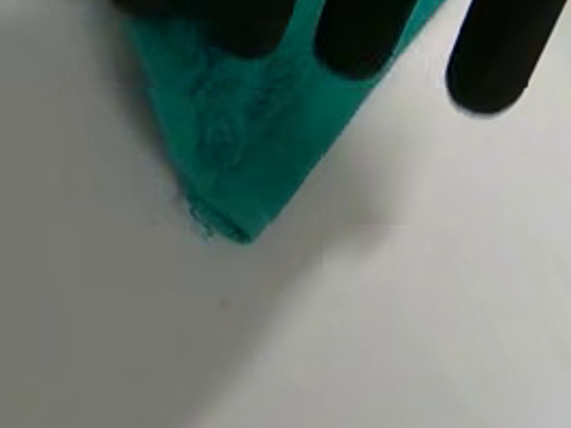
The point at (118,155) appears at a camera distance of 6.1 inches.
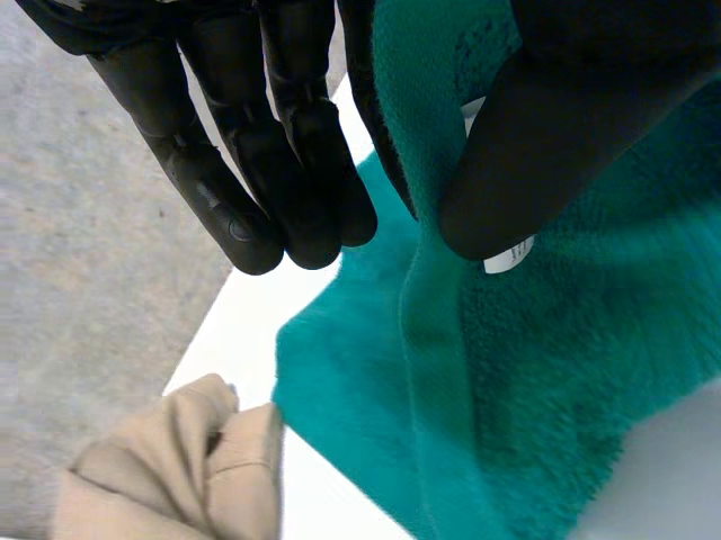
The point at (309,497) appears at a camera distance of 8.3 inches.
